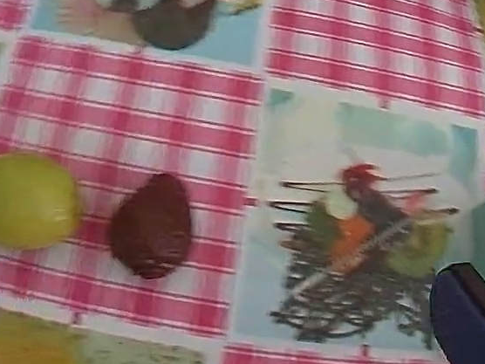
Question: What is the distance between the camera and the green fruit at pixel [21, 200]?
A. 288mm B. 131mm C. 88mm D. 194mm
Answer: D

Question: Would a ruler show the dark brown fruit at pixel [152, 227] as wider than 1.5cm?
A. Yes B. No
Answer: A

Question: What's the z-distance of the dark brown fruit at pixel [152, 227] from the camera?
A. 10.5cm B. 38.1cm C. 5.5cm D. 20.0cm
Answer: D

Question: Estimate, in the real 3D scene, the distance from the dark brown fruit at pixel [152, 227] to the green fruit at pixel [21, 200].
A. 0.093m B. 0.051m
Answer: B

